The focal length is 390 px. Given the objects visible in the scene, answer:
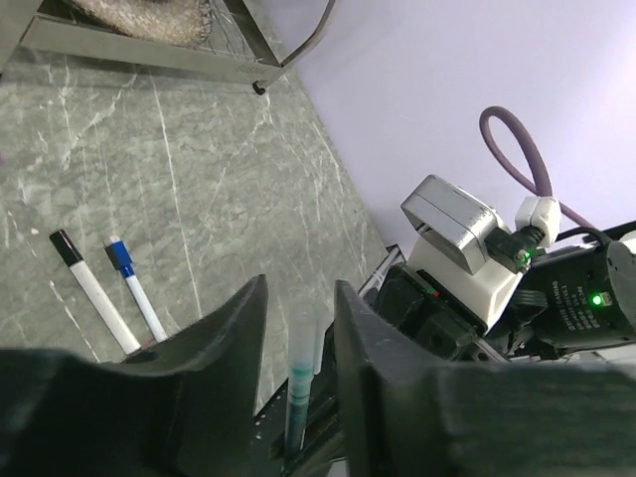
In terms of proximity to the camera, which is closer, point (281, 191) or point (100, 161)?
point (100, 161)

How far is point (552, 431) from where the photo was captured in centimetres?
3.0

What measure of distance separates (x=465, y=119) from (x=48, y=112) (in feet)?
2.132

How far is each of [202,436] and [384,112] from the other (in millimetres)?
787

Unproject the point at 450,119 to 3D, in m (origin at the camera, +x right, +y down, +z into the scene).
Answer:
(0.253, -0.229, 0.732)

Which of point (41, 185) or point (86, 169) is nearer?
point (41, 185)

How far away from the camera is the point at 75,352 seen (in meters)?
0.299

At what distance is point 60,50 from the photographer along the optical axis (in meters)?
0.324

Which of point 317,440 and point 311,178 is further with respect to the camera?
point 311,178

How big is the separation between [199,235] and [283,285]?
5.46 inches

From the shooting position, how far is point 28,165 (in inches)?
12.53

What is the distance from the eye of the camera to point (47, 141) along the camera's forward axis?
1.107 ft

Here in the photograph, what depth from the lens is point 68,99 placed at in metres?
0.366

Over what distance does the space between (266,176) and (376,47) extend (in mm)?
377

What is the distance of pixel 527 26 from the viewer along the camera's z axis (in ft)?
2.081

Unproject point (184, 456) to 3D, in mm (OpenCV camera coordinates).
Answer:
(-22, 36, 65)

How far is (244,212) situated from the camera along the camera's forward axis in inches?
20.10
